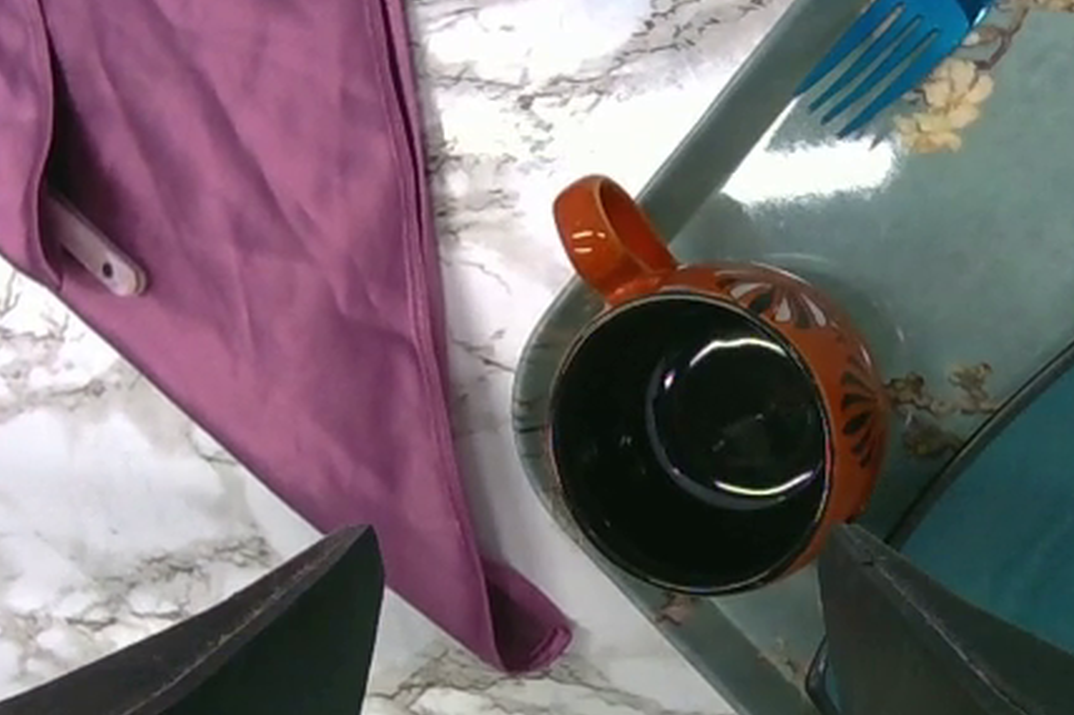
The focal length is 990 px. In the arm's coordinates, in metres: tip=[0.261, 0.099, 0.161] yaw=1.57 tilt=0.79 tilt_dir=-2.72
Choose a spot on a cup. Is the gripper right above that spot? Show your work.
Cup: at (716, 420)
Where the gripper would land: (795, 417)
Gap right in the image ≈ -0.021 m
Gap up in the image ≈ -0.002 m
Image right, in the arm's axes = (cos(yaw), sin(yaw)) = (cos(1.57), sin(1.57)) = (0.001, 1.000)
Image up, in the arm's axes = (-sin(yaw), cos(yaw)) = (-1.000, 0.001)
Move = gap right × image right + gap up × image up = -0.021 × (0.001, 1.000) + (-0.002) × (-1.000, 0.001) = (0.002, -0.021) m
Target = tip + move = (0.261, 0.099) + (0.002, -0.021) = (0.263, 0.078) m
Distance to move = √(0.002² + (-0.021)²) = 0.021 m
Lined up (within 0.02 m)? 0.021 ≥ 0.02, so no
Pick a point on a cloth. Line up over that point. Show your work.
Cloth: at (124, 23)
Where the gripper would land: (795, 417)
Gap right in the image ≈ -0.246 m
Gap up in the image ≈ 0.127 m
Image right, in the arm's axes = (cos(yaw), sin(yaw)) = (cos(1.57), sin(1.57)) = (0.001, 1.000)
Image up, in the arm's axes = (-sin(yaw), cos(yaw)) = (-1.000, 0.001)
Move = gap right × image right + gap up × image up = -0.246 × (0.001, 1.000) + 0.127 × (-1.000, 0.001) = (-0.127, -0.246) m
Target = tip + move = (0.261, 0.099) + (-0.127, -0.246) = (0.134, -0.147) m
Distance to move = √((-0.127)² + (-0.246)²) = 0.277 m
Lined up before moving (within 0.02 m)? 0.277 ≥ 0.02, so no
